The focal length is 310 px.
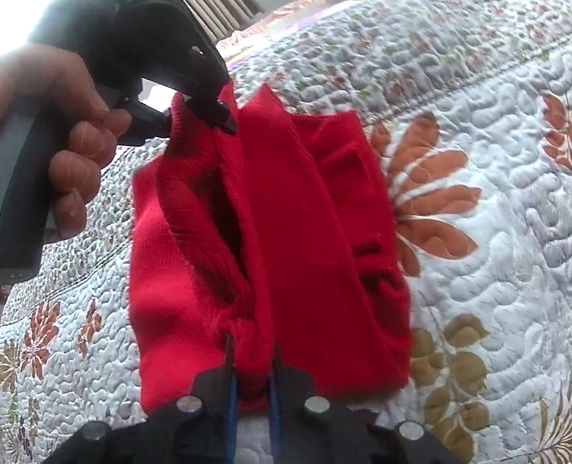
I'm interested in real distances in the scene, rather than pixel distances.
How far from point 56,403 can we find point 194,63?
1.605ft

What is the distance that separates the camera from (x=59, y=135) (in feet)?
0.323

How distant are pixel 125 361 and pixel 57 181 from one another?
0.849ft

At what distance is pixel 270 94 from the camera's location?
0.277 m

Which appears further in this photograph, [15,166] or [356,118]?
[356,118]

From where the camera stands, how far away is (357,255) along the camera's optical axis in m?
0.207

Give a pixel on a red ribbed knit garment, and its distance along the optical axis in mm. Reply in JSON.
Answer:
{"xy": [300, 254], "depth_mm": 206}

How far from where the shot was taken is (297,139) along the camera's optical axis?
0.247 metres

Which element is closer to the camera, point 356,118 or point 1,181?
point 1,181

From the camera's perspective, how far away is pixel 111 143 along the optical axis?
0.123 meters

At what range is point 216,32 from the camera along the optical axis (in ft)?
4.507

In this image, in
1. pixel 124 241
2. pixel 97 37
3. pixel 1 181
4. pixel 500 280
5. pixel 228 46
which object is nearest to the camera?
pixel 1 181

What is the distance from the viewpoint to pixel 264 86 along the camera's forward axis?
0.287 m

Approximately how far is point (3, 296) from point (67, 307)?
2.067 metres

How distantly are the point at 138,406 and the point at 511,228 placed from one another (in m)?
0.362

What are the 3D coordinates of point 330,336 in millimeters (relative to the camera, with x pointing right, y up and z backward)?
(30, -65, -185)

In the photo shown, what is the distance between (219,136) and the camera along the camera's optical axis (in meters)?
0.201

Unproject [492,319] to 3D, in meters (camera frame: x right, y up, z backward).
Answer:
(0.130, -0.048, -0.153)
